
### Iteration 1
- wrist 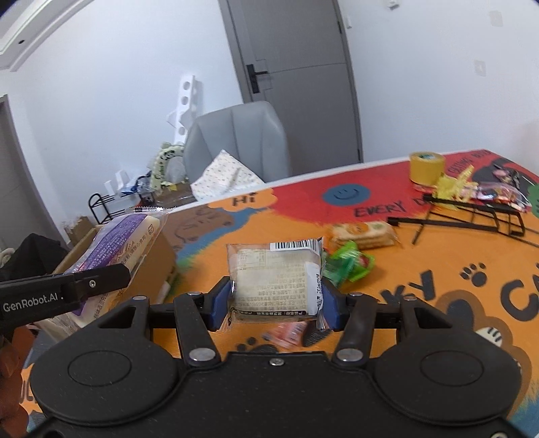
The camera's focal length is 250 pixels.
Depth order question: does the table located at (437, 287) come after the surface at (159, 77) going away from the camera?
No.


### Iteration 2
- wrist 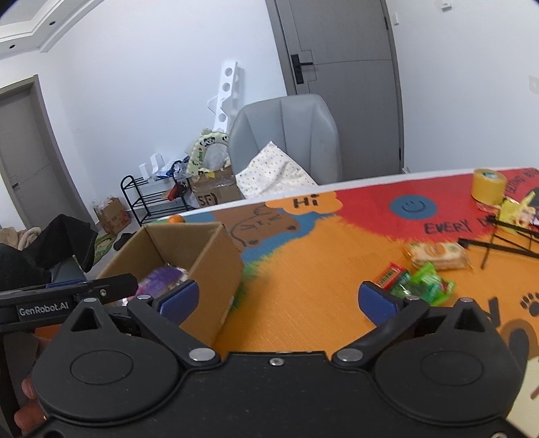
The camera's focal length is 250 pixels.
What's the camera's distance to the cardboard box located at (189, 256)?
36.9 centimeters.


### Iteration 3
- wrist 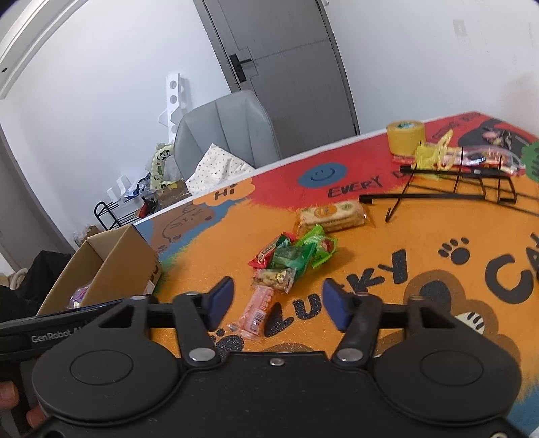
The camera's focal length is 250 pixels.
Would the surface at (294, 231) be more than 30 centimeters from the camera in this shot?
Yes.


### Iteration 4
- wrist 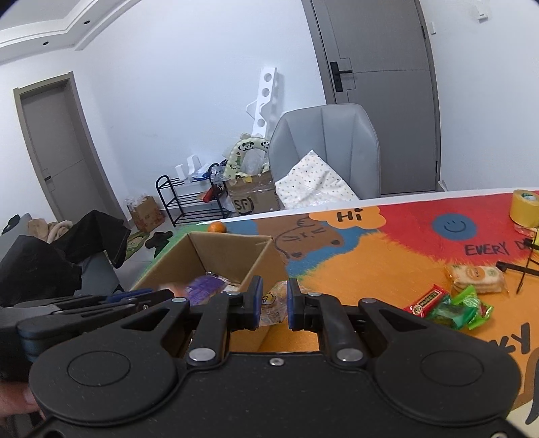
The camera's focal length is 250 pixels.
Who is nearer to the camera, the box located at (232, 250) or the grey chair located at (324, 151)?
The box.

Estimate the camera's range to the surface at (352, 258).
39.9 centimeters.

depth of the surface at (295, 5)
132.6 centimeters.


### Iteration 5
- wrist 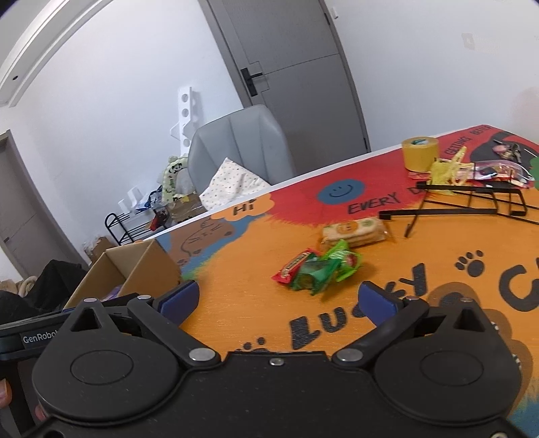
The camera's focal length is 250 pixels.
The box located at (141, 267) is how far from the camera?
31.5 centimeters.

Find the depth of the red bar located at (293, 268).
32.5 centimeters.

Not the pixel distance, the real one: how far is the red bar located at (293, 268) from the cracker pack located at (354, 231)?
9.7 centimeters.


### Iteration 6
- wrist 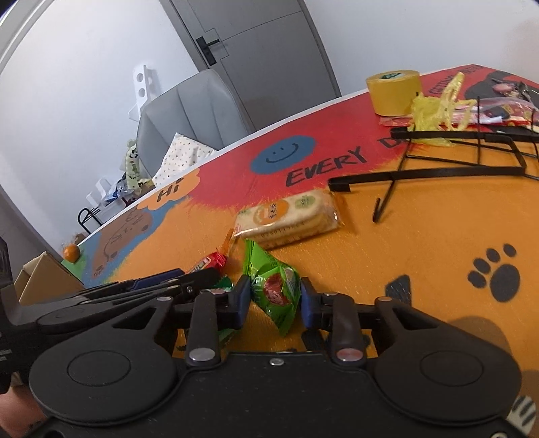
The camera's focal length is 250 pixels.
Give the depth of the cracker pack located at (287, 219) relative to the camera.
19.6 centimeters.

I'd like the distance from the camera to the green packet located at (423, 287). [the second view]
24.7 centimeters.

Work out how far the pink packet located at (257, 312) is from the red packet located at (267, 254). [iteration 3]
8.4 centimeters.

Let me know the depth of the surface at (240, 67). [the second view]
161.0 centimeters.

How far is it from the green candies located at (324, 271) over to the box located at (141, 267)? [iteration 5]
24.6 centimeters.

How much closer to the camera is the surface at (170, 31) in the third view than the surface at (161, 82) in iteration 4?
44.7 centimeters.

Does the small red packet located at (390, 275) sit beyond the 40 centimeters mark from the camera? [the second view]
No.

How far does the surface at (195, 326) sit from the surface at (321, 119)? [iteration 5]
188.3 centimeters.

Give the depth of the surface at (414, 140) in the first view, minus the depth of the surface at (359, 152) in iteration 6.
84.0 centimeters.

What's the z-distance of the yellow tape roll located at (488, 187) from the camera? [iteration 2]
35.6 centimeters.

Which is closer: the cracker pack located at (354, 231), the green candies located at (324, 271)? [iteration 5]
The green candies.

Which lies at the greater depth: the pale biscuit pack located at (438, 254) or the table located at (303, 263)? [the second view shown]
The table.

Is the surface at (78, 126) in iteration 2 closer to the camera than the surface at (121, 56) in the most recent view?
No.

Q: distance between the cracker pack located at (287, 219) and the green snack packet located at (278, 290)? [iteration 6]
7.9 centimeters.

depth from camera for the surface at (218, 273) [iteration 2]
29.0 centimeters.

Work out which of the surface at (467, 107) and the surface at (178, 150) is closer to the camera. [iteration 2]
The surface at (467, 107).

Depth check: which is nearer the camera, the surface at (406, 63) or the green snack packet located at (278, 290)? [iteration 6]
The green snack packet located at (278, 290).

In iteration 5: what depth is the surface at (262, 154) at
107.8 centimeters.

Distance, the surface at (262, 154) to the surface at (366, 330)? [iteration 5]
95.1 centimeters.

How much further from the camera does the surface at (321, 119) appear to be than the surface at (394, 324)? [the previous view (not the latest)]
180.1 centimeters.

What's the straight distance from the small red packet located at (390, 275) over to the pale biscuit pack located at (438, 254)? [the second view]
7.7 centimeters.

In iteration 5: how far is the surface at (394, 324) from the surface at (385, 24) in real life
133.8 centimeters.

